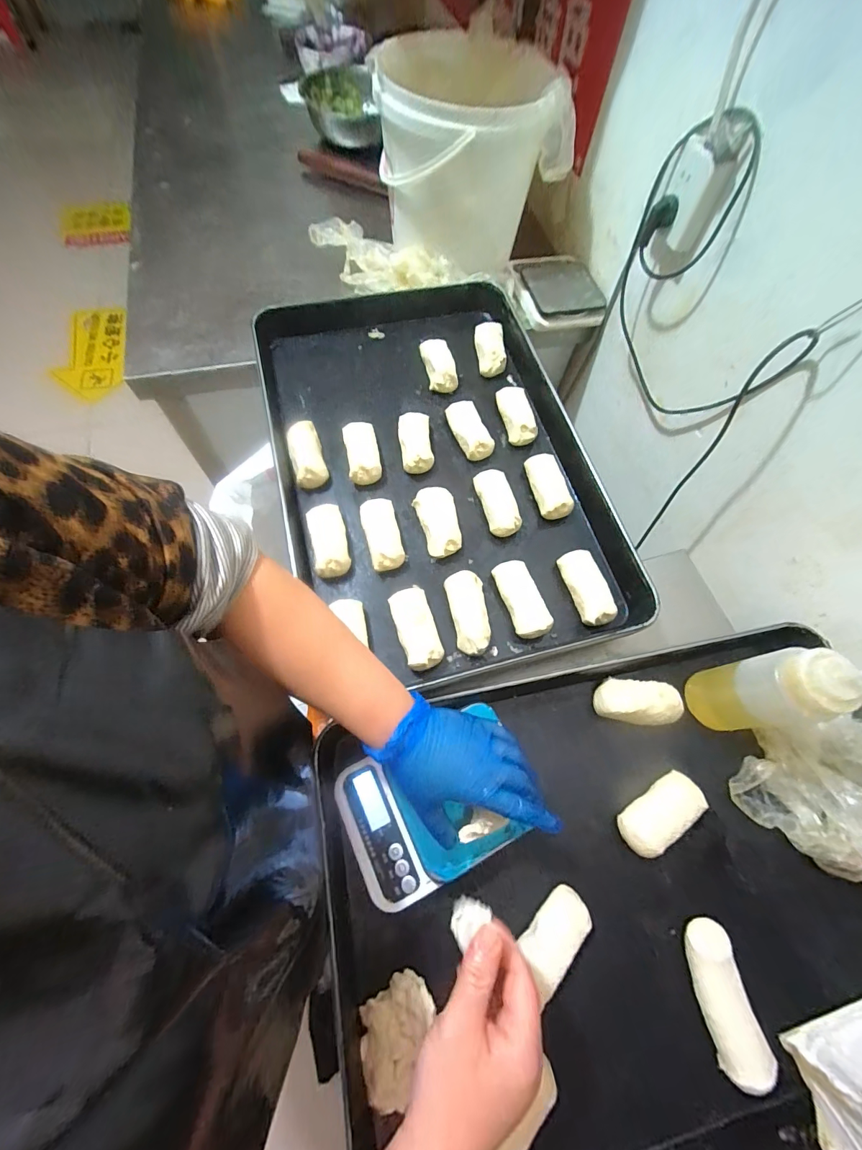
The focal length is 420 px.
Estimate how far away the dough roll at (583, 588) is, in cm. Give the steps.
Opposite edges: (570, 551), (605, 625)
Physical size: about 10.1 cm
Apparent size = sqrt((605 - 570)^2 + (625 - 551)^2) = 82 px
Depth = focal length * physical size / apparent size = 420 * 10.1 / 82 = 51.7 cm
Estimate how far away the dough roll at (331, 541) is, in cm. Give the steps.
Opposite edges: (322, 504), (335, 578)
Physical size: about 9.4 cm
Apparent size = sqrt((335 - 322)^2 + (578 - 504)^2) = 75 px
Depth = focal length * physical size / apparent size = 420 * 9.4 / 75 = 52.6 cm
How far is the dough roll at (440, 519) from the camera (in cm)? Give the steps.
Opposite edges: (426, 487), (449, 557)
Physical size: about 9.5 cm
Apparent size = sqrt((449 - 426)^2 + (557 - 487)^2) = 74 px
Depth = focal length * physical size / apparent size = 420 * 9.5 / 74 = 53.9 cm
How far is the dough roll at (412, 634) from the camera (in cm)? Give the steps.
Opposite edges: (403, 589), (429, 669)
Physical size: about 9.7 cm
Apparent size = sqrt((429 - 403)^2 + (669 - 589)^2) = 84 px
Depth = focal length * physical size / apparent size = 420 * 9.7 / 84 = 48.5 cm
